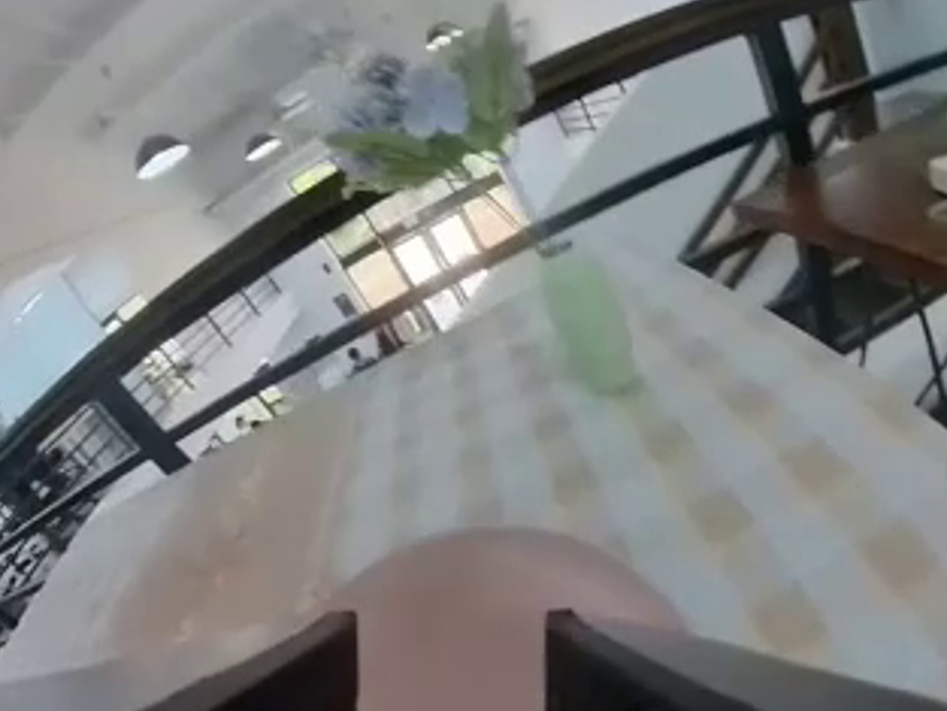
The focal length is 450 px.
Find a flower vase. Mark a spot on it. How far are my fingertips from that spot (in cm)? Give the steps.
Where the fingertips would meet: pixel (421, 609), depth ≈ 10.7 cm
Flower vase: pixel (582, 304), depth ≈ 31.8 cm
Ahead = object depth - fingertip depth = 31.8 - 10.7 = 21.1 cm
Right of the fingertips ≈ 10.3 cm
Down from the fingertips ≈ -11.9 cm
Total distance = sqrt(ahead^2 + right^2 + down^2) = sqrt(21.1^2 + 10.3^2 + (-11.9)^2) = 26.3 cm
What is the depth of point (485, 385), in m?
0.47
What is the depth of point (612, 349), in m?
0.34
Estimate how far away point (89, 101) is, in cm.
348.3
